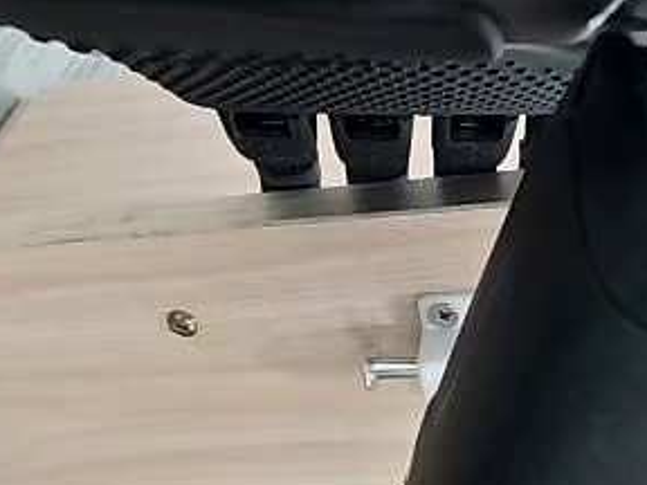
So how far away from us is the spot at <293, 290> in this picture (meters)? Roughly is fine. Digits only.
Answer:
0.18
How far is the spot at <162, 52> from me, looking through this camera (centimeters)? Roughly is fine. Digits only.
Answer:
8
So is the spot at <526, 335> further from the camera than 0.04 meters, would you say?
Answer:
yes
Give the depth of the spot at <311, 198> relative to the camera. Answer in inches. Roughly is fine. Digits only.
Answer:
7
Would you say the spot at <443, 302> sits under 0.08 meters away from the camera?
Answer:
no
